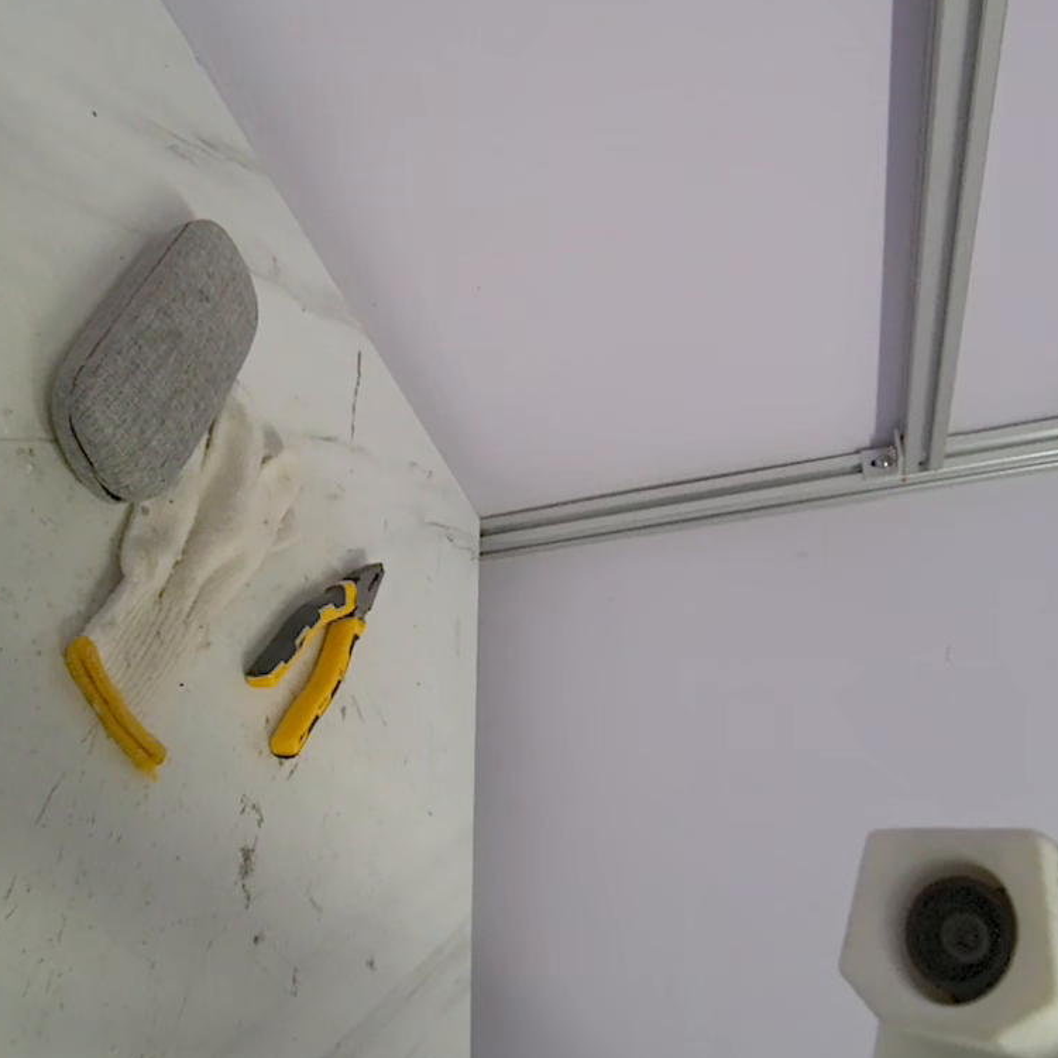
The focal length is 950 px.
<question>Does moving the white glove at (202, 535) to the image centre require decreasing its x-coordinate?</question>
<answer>No</answer>
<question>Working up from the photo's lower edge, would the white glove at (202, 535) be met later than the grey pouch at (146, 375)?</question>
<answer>No</answer>
